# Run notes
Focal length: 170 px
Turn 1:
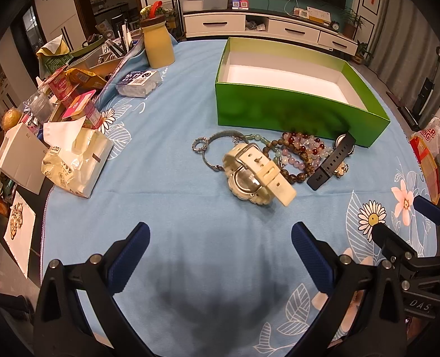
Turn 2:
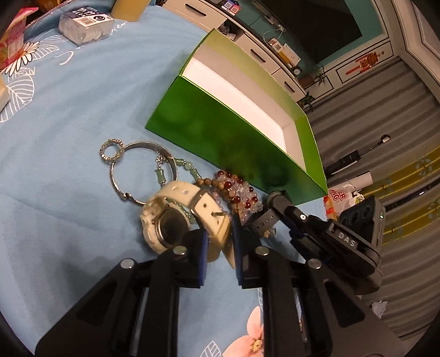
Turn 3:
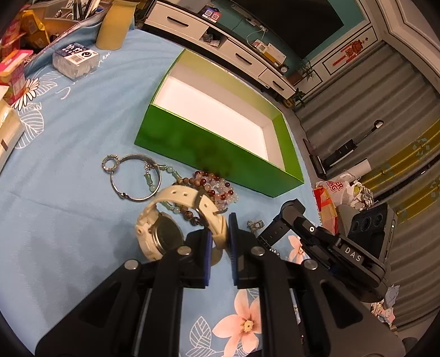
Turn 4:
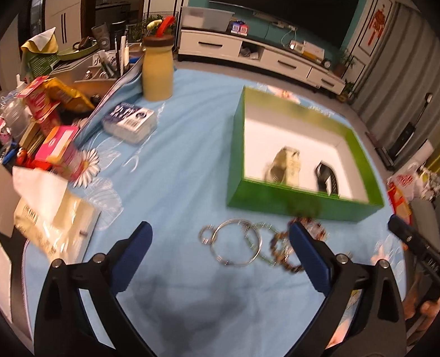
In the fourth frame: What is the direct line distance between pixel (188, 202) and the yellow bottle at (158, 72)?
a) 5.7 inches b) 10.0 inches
b)
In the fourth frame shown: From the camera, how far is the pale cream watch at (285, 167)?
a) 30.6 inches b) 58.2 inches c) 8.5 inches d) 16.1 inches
c)
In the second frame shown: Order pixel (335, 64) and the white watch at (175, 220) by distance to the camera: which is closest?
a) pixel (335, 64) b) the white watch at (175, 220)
b)
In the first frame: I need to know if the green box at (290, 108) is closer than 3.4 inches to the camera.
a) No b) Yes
a)
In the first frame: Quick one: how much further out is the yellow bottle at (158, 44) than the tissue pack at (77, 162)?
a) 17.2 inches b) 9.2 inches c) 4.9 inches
c)
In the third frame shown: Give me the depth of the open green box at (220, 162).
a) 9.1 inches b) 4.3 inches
a)
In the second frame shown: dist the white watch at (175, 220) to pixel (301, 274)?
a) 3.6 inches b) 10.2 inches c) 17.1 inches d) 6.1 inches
a)
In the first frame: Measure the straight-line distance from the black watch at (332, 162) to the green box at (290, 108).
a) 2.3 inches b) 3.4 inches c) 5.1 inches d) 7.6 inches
b)
